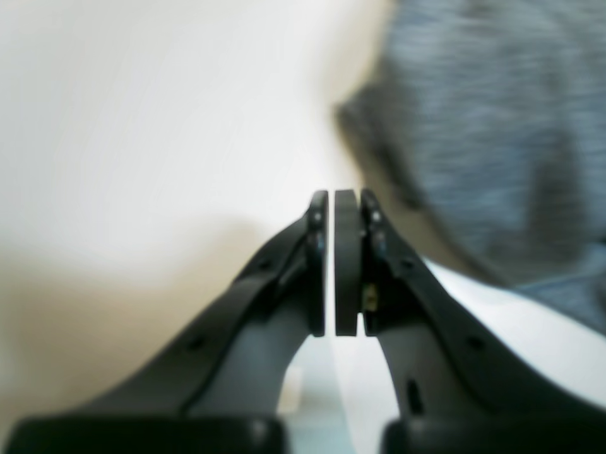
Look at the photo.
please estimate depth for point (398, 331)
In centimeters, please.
8.2
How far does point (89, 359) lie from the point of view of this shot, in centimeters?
18.9
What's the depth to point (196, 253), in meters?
0.199
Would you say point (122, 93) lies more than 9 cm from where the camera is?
Yes
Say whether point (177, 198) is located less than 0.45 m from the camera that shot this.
Yes
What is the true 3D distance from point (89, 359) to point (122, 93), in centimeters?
15.0
